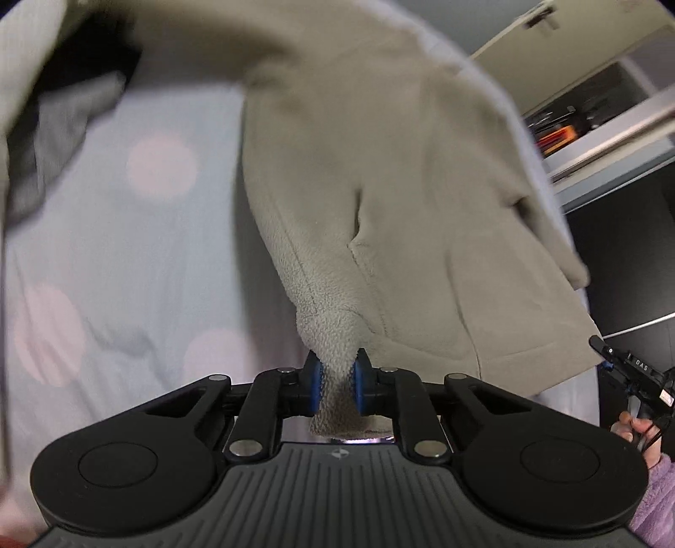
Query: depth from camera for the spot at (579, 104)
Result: 111 inches.
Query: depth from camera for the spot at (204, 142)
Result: 10 inches.
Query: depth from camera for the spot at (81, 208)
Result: 7 inches.
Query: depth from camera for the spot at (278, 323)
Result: 10 inches.
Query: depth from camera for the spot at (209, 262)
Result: 9 inches.
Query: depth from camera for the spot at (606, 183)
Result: 51 inches.
